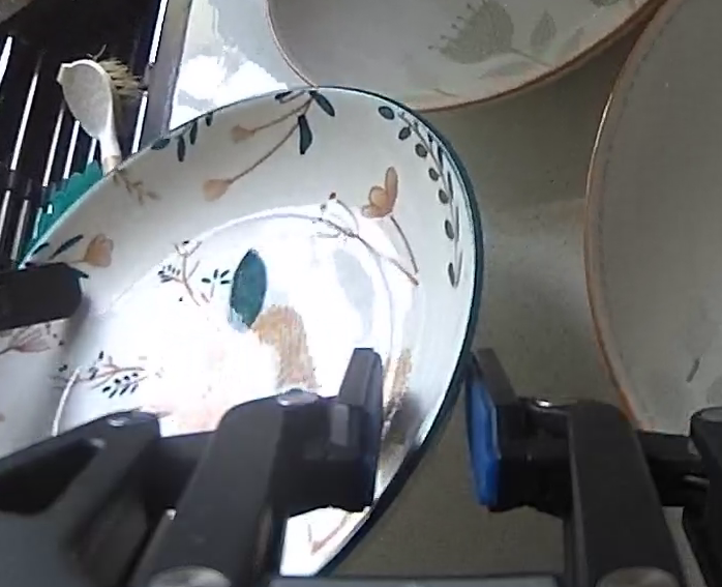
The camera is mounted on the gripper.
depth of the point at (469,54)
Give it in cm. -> Around 25.6 cm.
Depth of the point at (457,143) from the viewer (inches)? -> It's 10.1 in away.
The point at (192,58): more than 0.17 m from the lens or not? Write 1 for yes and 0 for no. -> 1
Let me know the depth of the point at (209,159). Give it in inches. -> The camera is 8.8 in from the point at (209,159).
